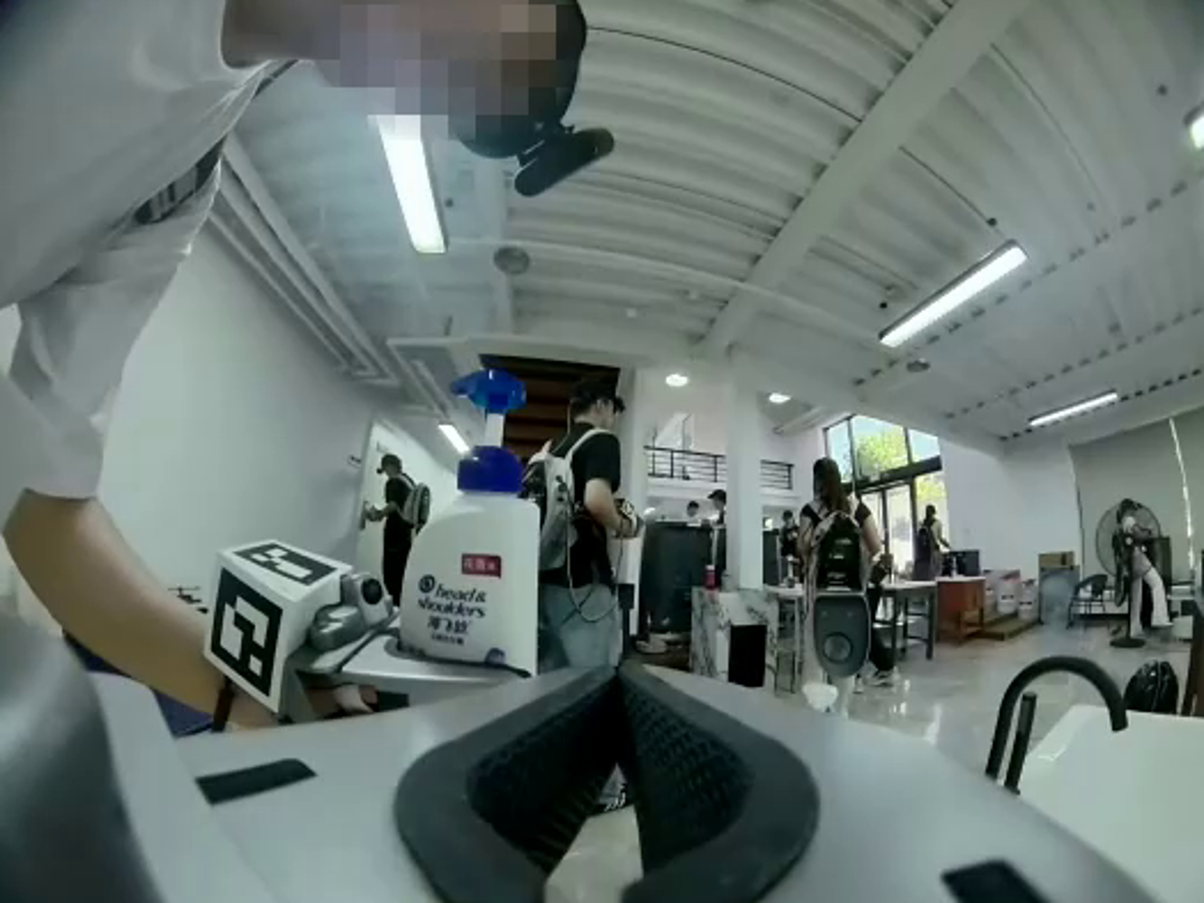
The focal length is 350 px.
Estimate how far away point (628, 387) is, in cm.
306.5
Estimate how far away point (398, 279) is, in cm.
211.7
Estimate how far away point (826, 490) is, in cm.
191.5
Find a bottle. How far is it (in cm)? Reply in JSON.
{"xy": [472, 564], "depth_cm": 16.4}
